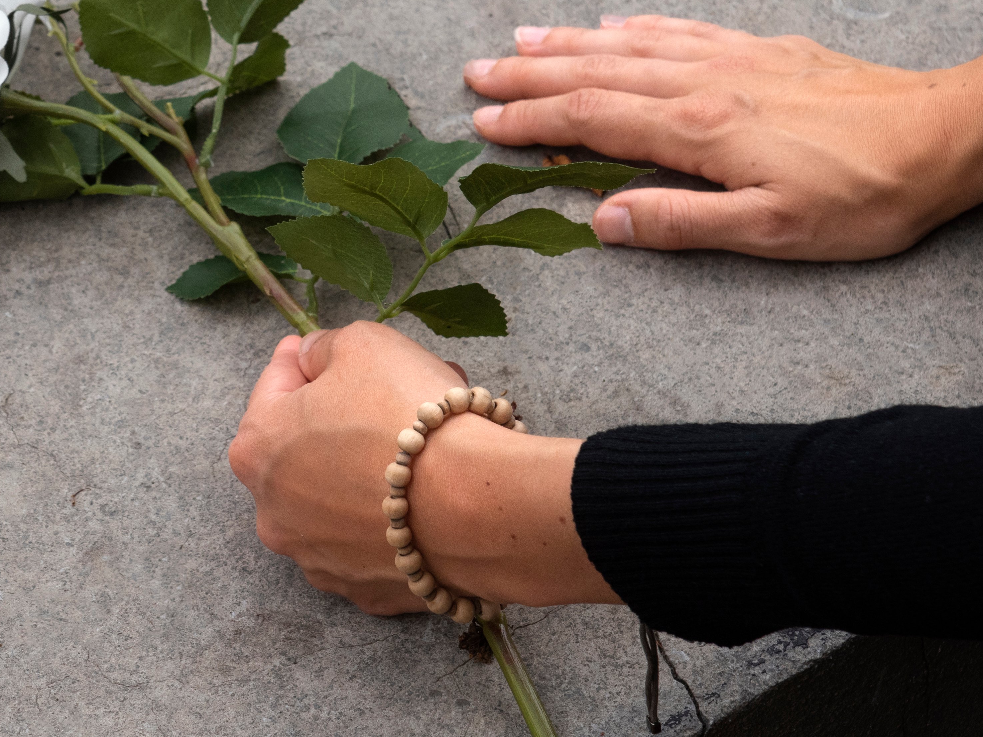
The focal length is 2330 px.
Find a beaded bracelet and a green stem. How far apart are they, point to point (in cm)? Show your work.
Beaded bracelet: pixel (402, 506), depth ≈ 66.9 cm
Green stem: pixel (182, 198), depth ≈ 76.6 cm
Gap in the image plane ≈ 11.5 cm
Depth gap = 76.6 - 66.9 = 9.7 cm
Straight-line distance = √(gap in the image plane² + depth gap²) = √(11.5² + 9.7²) = 15.0 cm
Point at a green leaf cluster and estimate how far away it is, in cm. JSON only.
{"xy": [318, 133], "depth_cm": 77.9}
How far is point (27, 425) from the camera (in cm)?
75.5
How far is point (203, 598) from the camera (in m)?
0.72
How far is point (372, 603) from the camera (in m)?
0.71
